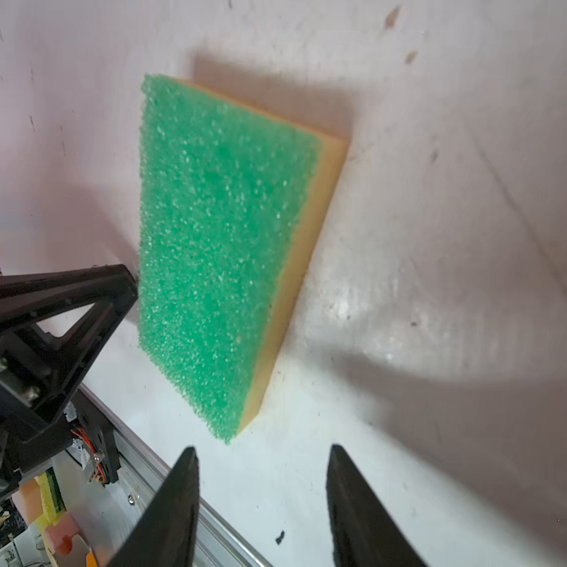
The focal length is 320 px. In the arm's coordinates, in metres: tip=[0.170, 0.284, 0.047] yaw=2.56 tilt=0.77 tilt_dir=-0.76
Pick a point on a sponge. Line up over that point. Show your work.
Sponge: pixel (239, 172)
Going straight down, the gripper lands at: (317, 402)
Offset right in the picture ≈ -0.019 m
Offset up in the picture ≈ 0.076 m
Picture right, in the arm's axes = (cos(yaw), sin(yaw)) = (cos(2.56), sin(2.56)) = (-0.836, 0.549)
Picture up, in the arm's axes = (-sin(yaw), cos(yaw)) = (-0.549, -0.836)
Move = offset right × picture right + offset up × picture up = -0.019 × (-0.836, 0.549) + 0.076 × (-0.549, -0.836) = (-0.026, -0.074) m
Target = tip + move = (0.170, 0.284) + (-0.026, -0.074) = (0.144, 0.210) m
Length of the move = √((-0.026)² + (-0.074)²) = 0.078 m
Already lined up (within 0.02 m)? 0.078 ≥ 0.02, so no
